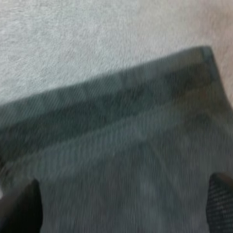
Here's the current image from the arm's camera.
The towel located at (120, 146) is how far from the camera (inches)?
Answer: 10.9 in
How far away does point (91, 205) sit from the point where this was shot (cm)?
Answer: 25.3 cm
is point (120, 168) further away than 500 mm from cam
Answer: No
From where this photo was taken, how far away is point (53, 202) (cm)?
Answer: 23.9 cm
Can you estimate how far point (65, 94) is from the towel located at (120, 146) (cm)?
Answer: 7.0 cm
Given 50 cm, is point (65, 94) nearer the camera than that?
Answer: Yes
